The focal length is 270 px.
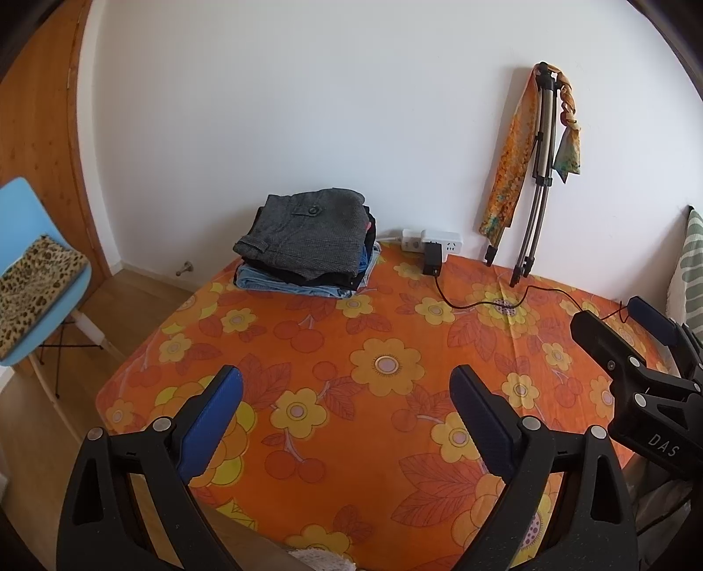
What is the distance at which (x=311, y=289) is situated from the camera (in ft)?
1.592

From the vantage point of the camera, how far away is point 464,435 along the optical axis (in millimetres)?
270

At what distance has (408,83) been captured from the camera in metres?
0.436

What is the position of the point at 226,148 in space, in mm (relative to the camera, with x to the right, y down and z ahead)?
(-337, -408, 639)

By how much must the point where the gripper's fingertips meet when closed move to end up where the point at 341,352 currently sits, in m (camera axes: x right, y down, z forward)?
(-0.005, 0.053, 0.254)

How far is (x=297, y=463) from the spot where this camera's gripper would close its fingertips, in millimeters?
195

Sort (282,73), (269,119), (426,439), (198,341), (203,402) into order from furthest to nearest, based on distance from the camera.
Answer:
1. (269,119)
2. (282,73)
3. (198,341)
4. (426,439)
5. (203,402)

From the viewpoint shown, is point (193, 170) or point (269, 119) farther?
point (193, 170)

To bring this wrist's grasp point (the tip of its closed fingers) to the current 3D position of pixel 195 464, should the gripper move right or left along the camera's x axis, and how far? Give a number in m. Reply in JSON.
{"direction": "left", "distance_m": 0.046}

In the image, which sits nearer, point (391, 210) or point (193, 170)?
point (391, 210)

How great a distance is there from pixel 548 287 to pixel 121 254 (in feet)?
6.342

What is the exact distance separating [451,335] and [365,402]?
0.620 ft

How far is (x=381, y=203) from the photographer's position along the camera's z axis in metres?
0.622

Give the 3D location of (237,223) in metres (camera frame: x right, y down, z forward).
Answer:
(-0.338, -0.215, 0.787)

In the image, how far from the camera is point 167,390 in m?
0.309

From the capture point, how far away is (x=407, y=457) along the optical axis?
0.251 m

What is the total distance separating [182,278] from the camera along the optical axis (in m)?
1.069

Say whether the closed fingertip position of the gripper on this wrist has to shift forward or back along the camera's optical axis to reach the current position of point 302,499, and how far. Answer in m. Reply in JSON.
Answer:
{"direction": "forward", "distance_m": 0.080}

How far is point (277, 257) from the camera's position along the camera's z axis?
426 millimetres

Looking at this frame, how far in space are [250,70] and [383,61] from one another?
1.109 ft

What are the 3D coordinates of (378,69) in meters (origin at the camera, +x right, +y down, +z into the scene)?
(0.070, -0.477, 0.431)

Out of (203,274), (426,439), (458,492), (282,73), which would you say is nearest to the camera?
(458,492)

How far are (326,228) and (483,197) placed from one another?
0.372 metres

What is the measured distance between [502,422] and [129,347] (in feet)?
3.904

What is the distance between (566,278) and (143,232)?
63.52 inches

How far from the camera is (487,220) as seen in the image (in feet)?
1.781

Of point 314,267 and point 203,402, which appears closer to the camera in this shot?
point 203,402
